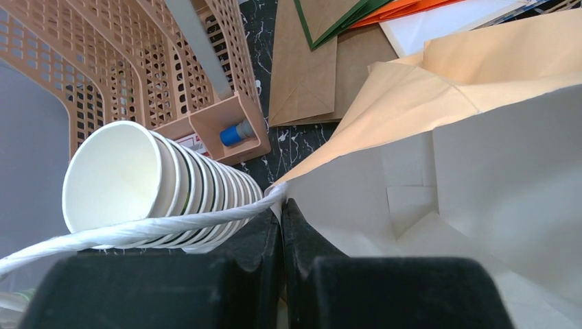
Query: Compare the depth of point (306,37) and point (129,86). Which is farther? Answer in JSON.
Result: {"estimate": "point (129,86)"}
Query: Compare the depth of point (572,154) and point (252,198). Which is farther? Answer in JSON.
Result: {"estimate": "point (252,198)"}
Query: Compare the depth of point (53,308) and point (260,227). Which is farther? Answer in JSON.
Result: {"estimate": "point (260,227)"}
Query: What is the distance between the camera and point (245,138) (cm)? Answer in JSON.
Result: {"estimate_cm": 47}
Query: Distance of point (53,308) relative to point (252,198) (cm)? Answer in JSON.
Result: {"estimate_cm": 29}
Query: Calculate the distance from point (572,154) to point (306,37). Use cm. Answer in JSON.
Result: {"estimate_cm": 36}
